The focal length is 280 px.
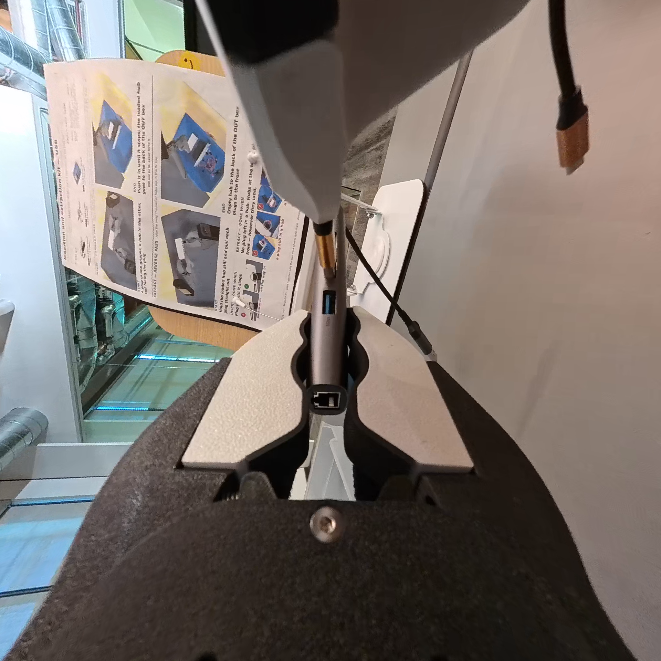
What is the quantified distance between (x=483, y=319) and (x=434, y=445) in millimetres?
218

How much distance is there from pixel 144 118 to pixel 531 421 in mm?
500

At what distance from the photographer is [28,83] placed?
85.18 inches

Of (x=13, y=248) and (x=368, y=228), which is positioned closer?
(x=368, y=228)

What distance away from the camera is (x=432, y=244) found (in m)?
0.332

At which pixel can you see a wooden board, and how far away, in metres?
(205, 330), 0.408 metres

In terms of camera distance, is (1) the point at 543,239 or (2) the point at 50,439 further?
(2) the point at 50,439

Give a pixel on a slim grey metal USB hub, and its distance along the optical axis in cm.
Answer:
(326, 343), 10.0 cm

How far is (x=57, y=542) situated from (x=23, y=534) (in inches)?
11.81

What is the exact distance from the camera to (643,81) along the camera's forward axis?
160mm

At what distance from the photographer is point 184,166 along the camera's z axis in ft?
1.108

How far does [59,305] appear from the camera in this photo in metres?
2.306

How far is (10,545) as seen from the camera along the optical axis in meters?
2.249

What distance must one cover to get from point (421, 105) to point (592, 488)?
0.467 meters

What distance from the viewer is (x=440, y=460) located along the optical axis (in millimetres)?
64

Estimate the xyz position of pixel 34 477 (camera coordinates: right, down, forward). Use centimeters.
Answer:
(-283.7, 141.1, 265.9)

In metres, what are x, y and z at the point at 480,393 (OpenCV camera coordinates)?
(0.132, 0.056, 0.244)

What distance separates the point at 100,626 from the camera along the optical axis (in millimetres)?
38

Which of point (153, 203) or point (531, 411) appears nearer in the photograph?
point (531, 411)
